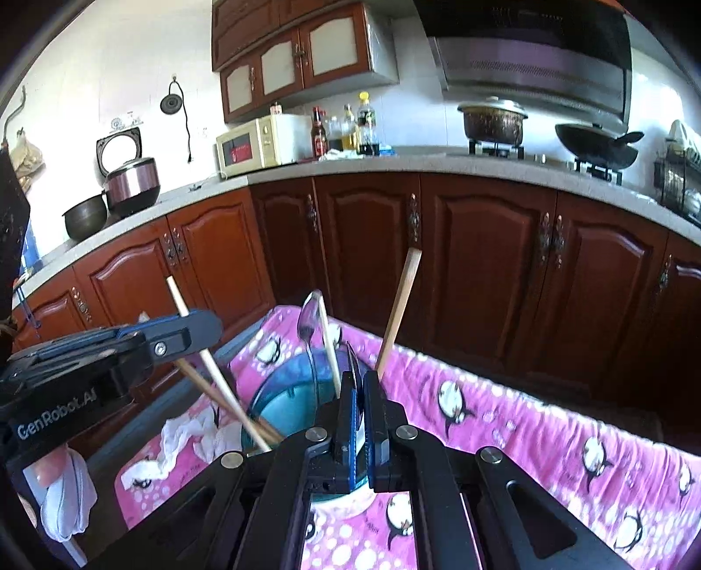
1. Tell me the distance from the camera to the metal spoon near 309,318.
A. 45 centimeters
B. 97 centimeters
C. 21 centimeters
C. 21 centimeters
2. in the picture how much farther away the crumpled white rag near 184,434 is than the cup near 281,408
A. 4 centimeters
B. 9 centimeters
A. 4 centimeters
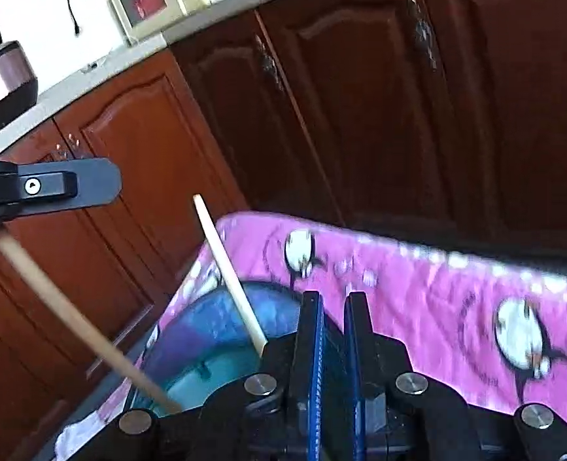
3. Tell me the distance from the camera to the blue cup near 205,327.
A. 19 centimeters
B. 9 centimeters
A. 19 centimeters
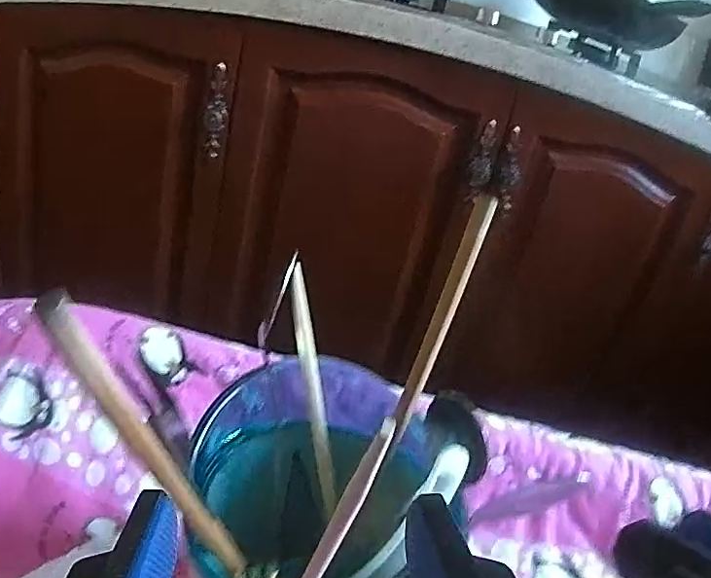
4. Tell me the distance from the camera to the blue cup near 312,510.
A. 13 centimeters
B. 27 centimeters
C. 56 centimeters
B. 27 centimeters
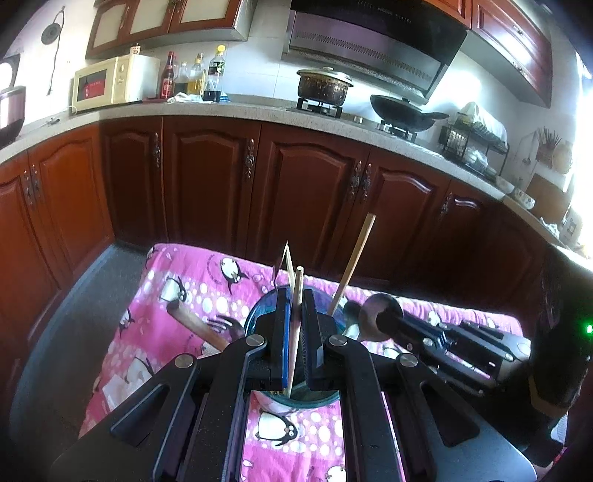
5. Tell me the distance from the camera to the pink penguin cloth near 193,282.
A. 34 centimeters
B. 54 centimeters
A. 34 centimeters
